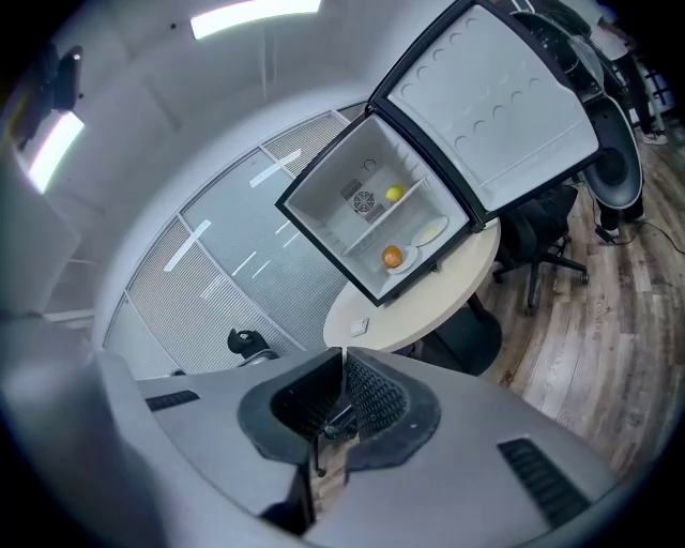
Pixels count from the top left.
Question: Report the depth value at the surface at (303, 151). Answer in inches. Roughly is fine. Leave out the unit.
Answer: 59

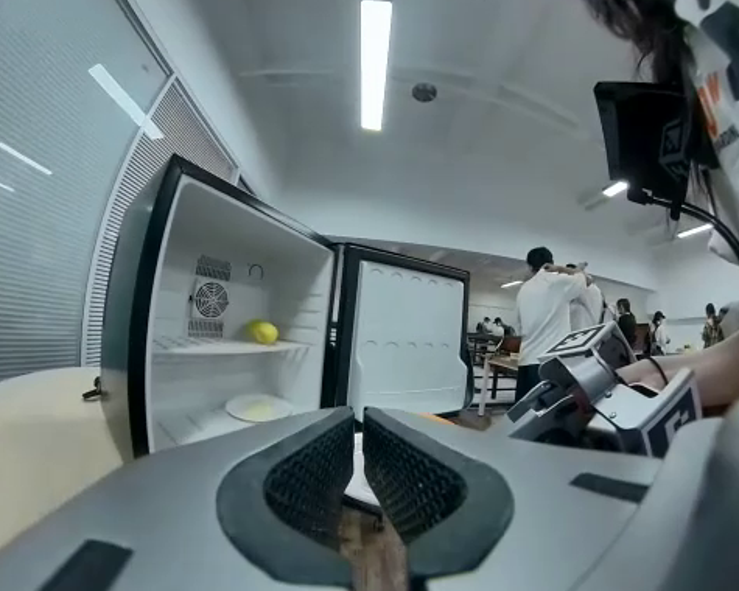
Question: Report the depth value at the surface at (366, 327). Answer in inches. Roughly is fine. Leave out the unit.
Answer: 22

